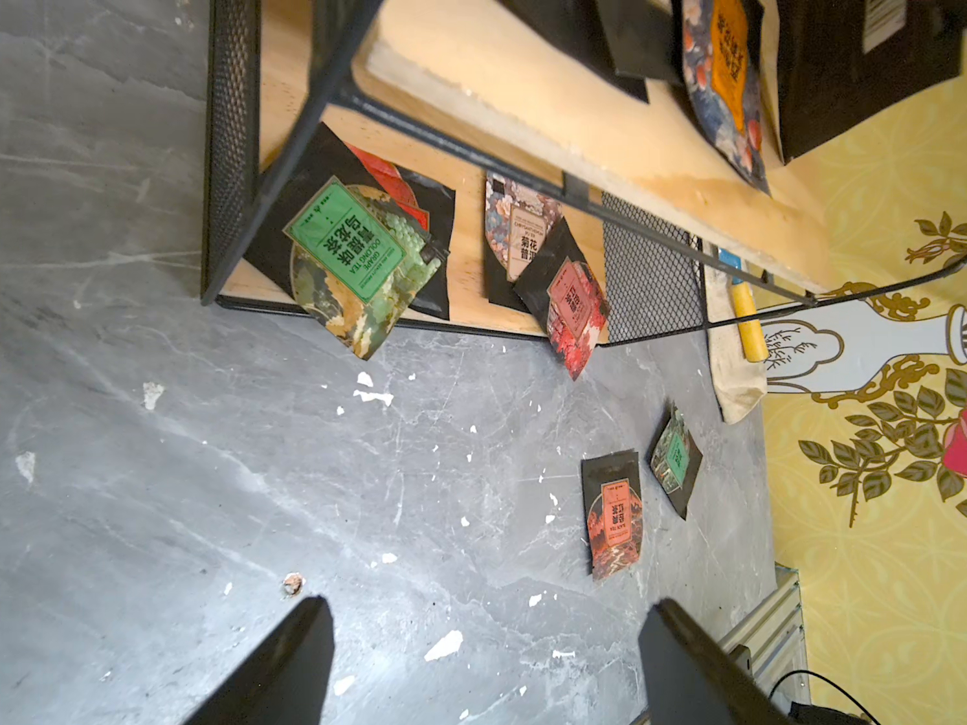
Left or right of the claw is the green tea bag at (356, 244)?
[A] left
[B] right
A
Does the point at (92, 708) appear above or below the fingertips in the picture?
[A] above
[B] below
B
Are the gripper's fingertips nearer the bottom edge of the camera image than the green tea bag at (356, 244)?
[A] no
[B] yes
B
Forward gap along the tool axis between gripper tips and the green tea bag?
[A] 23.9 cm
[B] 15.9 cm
B
